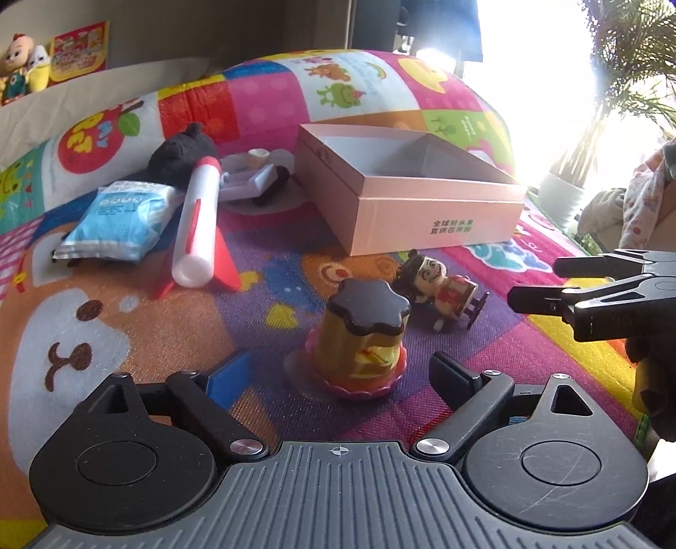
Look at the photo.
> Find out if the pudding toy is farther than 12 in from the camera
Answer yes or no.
no
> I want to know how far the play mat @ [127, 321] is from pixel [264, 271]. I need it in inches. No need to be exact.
4
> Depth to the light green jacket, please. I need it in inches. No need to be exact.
no light green jacket visible
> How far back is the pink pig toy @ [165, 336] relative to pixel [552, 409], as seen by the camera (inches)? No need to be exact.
no pink pig toy in this image
